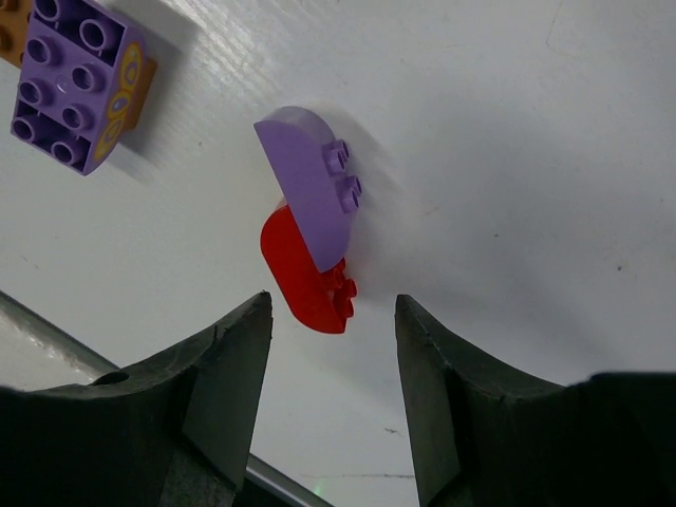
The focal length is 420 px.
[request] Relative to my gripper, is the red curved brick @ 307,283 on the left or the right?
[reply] It's left for the red curved brick @ 307,283.
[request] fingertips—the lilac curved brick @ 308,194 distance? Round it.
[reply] 0.04 metres.
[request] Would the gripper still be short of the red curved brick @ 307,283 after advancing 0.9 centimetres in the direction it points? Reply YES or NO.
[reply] YES
